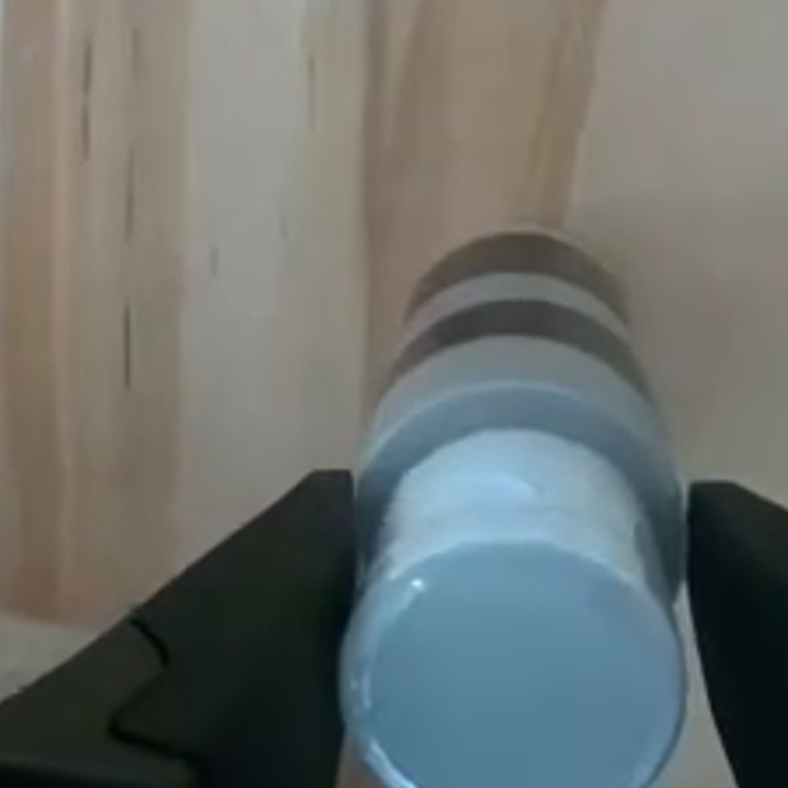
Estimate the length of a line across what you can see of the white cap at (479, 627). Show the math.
Real size ≈ 2.5 cm
Opposite edges: (343, 644), (666, 606)
Size in pixels = √((666 − 343)² + (644 − 606)²) = 325 px
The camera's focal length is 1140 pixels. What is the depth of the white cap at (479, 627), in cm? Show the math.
Distance = focal length × real size ÷ size in pixels = 1140 × 2.5 ÷ 325 = 8.8 cm
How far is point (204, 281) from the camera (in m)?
0.180
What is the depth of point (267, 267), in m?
0.178
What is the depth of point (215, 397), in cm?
18.5
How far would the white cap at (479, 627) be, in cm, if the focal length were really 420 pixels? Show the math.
Distance = focal length × real size ÷ size in pixels = 420 × 2.5 ÷ 325 = 3.2 cm
